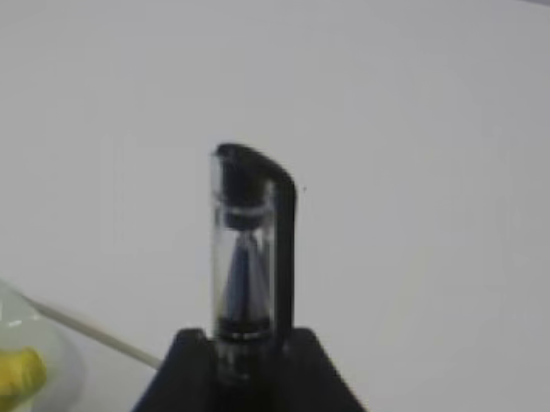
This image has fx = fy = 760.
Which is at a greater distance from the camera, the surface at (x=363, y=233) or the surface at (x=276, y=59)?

The surface at (x=276, y=59)

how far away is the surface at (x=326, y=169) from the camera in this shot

500 millimetres

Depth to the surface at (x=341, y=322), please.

386 millimetres

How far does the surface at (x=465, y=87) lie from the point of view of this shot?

602 millimetres

